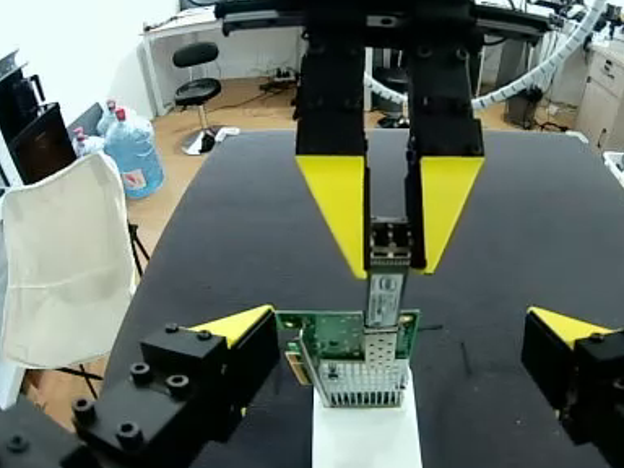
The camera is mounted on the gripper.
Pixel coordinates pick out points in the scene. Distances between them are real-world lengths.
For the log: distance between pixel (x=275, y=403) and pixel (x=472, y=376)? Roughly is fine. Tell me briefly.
~17 cm
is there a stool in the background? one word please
yes
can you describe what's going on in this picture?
a gripper with yellow-tipped black fingers is holding a slim silver metal module right at a green circuit board with a perforated metal bracket, which sits on a white stand. more black and yellow gripper parts show on both sides over a dark tabletop. behind it there's a room with a wooden-looking floor, a cream chair, large water bottles and a black stool.
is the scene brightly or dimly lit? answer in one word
brightly
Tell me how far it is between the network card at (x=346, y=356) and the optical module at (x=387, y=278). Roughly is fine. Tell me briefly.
About 7 cm.
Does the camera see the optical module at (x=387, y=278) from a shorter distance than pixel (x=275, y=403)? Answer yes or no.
Yes
